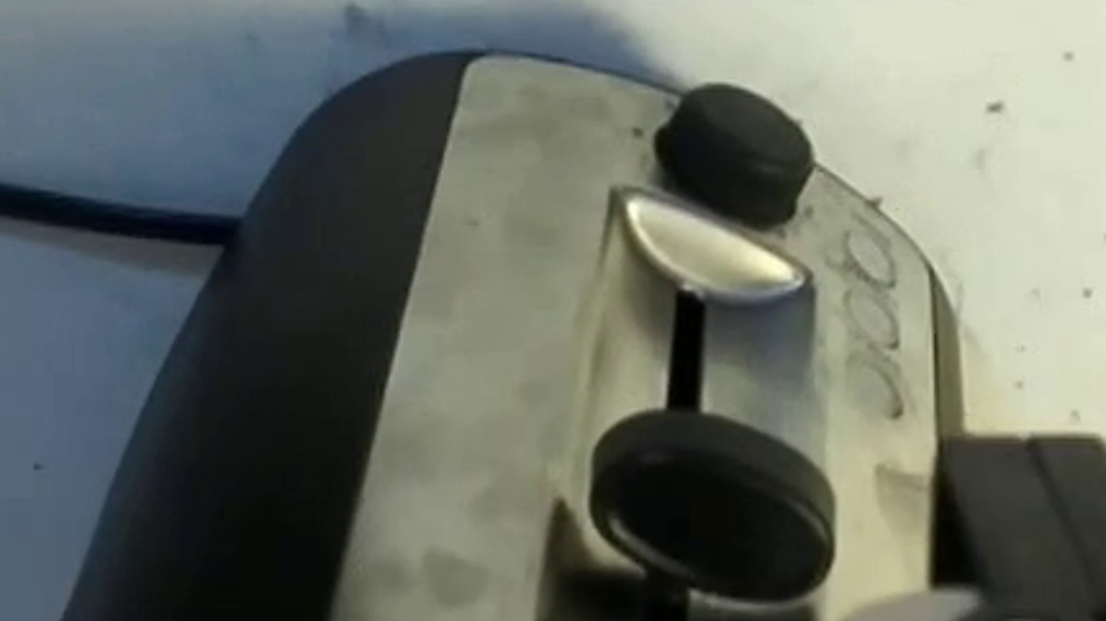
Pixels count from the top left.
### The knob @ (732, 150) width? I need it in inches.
About 1.1 in.

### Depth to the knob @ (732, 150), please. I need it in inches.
About 13.2 in.

